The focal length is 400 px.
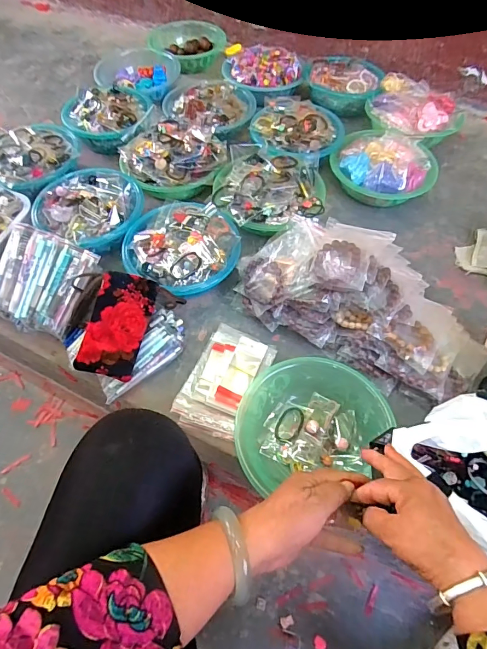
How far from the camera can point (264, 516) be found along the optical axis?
1.134 feet

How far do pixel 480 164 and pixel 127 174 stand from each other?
2.924 ft

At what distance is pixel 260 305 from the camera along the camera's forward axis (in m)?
0.744

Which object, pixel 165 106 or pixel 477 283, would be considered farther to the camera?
pixel 165 106

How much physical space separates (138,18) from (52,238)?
47.21 inches

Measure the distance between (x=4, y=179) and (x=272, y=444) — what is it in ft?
2.601

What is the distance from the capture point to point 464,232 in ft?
3.007

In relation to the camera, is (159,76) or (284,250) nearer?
(284,250)

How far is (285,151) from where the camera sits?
925 mm

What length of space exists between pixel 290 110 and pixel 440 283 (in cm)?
57.4

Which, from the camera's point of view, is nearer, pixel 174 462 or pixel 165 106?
pixel 174 462

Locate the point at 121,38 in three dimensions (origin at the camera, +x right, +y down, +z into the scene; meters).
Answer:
(-0.449, -1.049, 1.468)

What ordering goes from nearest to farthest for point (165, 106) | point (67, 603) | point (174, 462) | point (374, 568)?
point (67, 603) → point (174, 462) → point (374, 568) → point (165, 106)

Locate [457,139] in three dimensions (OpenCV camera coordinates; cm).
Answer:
(58.0, -50.3, 108.6)

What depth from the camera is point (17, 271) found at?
27.17 inches

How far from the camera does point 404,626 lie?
672 mm

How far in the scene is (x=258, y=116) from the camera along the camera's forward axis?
1002 millimetres

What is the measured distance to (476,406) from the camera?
620mm

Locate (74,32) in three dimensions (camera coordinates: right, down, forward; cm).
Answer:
(-59.7, -103.0, 140.9)

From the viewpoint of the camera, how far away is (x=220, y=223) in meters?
0.804

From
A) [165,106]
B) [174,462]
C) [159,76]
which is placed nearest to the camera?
[174,462]

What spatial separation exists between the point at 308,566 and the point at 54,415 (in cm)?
59.7

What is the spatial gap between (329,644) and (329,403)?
0.404m
